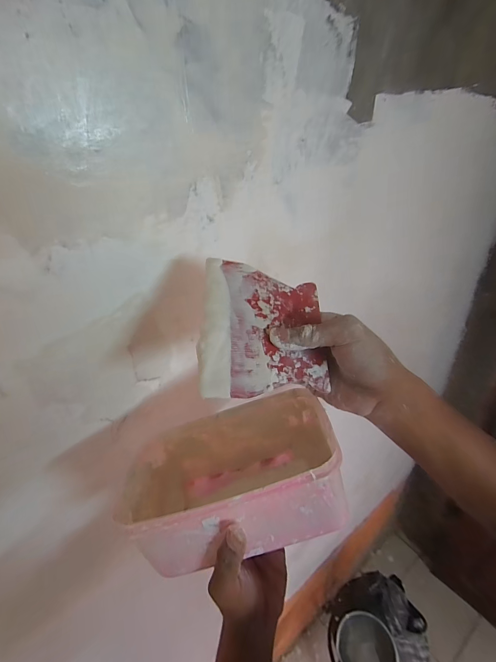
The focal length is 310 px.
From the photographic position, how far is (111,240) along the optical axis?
27.4 cm

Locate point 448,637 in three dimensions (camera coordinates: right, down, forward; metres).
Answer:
(0.978, 1.496, 1.493)

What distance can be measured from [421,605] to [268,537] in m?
2.037

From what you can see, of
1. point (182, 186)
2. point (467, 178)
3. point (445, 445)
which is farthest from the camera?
point (467, 178)

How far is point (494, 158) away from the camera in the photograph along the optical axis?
0.653 m

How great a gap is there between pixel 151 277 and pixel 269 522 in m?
0.241

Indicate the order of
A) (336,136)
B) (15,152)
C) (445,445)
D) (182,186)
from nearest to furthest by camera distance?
(15,152) → (445,445) → (182,186) → (336,136)

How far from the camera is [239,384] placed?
22.7 cm

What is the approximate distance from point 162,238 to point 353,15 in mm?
307

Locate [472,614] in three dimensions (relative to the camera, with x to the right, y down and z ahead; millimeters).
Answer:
(1077, 1356, 1465)

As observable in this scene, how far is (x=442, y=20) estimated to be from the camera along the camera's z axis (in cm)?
38.6

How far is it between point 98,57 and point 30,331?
0.216 metres

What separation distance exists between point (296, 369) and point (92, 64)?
0.886 feet

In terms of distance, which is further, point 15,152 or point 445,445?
point 445,445

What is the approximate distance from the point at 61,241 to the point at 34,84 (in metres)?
0.103

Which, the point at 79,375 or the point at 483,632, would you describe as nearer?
the point at 79,375

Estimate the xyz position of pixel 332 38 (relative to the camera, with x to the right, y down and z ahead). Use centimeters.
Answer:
(8.8, -30.2, 31.6)

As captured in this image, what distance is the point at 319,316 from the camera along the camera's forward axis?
27.8 centimetres

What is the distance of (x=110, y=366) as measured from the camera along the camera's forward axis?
316 mm

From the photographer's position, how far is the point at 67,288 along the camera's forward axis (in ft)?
0.876

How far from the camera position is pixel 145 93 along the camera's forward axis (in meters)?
0.243

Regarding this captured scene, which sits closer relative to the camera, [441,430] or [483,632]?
[441,430]

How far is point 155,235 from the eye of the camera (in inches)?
11.57
